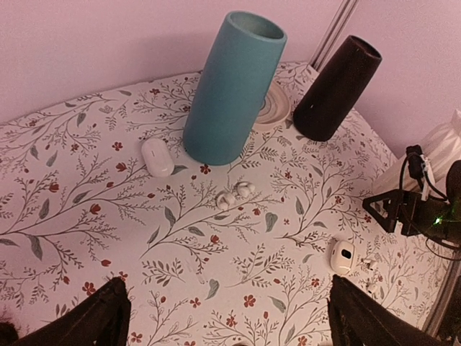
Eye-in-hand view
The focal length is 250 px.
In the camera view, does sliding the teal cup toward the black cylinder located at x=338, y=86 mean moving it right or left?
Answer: right
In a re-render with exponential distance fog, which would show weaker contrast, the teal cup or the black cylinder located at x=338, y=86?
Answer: the black cylinder
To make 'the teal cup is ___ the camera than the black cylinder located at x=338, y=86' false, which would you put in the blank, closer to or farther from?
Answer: farther from
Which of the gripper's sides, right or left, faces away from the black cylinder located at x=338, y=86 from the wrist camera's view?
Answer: left
